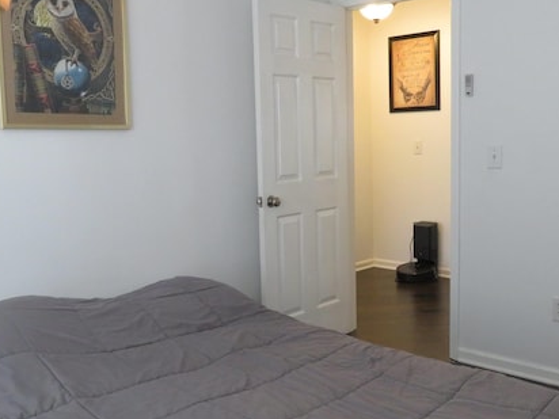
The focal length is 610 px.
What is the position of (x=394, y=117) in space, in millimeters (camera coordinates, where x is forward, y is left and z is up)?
(5577, -1058, 850)

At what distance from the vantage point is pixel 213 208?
10.8ft

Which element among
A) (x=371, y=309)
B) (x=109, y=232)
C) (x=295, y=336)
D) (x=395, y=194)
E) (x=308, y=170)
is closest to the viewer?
(x=295, y=336)

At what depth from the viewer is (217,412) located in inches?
68.1

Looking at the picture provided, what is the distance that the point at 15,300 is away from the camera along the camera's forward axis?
2302mm

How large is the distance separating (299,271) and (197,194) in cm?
79

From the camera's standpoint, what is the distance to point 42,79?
8.54ft

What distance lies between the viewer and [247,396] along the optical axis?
184cm

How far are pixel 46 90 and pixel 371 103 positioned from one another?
365cm

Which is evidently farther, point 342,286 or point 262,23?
point 342,286

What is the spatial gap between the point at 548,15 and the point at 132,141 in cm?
210

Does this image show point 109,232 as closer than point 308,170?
Yes

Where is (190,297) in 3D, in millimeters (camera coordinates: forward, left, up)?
(2603, 374, -372)

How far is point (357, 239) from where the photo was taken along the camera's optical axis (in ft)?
18.9

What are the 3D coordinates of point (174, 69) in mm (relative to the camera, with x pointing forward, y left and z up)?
(3069, 522, 697)

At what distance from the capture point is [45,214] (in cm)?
266

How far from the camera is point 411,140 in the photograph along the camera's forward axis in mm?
5462

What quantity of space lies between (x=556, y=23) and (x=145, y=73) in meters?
1.99

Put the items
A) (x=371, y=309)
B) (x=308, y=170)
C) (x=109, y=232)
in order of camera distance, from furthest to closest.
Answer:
(x=371, y=309) > (x=308, y=170) > (x=109, y=232)

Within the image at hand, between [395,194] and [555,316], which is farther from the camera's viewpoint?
[395,194]

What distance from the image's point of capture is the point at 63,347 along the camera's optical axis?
2.11m

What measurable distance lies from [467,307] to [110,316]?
195cm

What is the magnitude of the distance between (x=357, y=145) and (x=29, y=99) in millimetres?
3570
